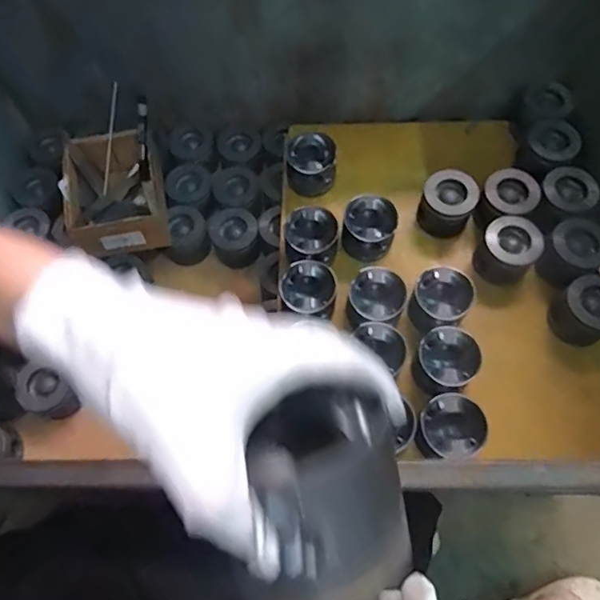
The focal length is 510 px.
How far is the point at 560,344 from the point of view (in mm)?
801

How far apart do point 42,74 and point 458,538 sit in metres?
1.150

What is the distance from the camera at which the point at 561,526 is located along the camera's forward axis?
96.0 cm

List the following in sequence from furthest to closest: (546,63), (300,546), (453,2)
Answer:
(546,63) → (453,2) → (300,546)

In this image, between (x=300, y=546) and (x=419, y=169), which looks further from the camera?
(x=419, y=169)

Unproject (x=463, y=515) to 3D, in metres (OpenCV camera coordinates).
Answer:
(0.324, 0.427, 1.011)

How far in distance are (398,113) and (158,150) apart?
19.03 inches

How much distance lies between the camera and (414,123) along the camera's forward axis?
101.3cm

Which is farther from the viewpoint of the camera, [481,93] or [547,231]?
[481,93]

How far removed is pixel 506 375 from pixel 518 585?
1.363 feet

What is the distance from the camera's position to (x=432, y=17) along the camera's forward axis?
81.7 centimetres

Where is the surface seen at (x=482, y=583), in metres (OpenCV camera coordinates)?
(0.337, 0.525, 0.945)

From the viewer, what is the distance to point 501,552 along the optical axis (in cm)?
96.6

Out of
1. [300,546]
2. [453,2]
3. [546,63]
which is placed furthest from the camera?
[546,63]

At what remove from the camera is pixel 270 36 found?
0.875 metres

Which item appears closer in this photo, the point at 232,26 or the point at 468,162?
the point at 232,26

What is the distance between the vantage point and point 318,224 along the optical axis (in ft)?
2.825

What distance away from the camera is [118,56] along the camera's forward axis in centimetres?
88.9

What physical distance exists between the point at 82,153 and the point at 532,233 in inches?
30.38

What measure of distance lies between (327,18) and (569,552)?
3.391 ft

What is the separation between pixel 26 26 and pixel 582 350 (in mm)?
1006

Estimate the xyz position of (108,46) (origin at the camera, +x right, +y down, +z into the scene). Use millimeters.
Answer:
(-329, -436, 874)

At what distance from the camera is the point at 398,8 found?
814 millimetres
